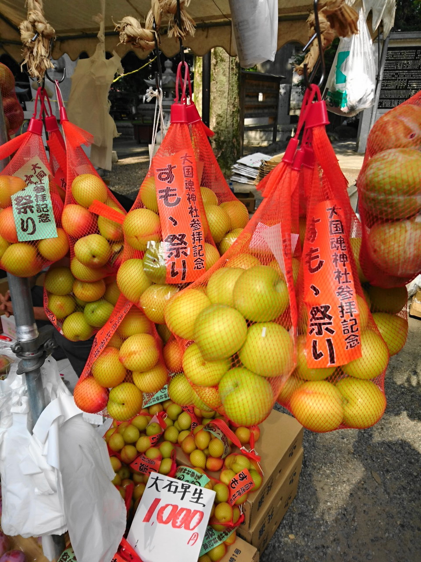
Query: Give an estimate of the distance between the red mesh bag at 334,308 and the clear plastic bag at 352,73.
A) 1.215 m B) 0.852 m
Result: B)
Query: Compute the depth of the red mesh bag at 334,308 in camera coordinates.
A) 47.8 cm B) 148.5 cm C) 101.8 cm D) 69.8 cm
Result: A)
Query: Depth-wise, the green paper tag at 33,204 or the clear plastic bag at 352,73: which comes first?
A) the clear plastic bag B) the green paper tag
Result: B)
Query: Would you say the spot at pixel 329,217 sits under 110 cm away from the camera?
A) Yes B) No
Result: A)
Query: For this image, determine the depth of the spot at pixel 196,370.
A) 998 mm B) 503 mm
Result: B)
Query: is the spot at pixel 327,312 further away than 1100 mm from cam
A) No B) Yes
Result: A)
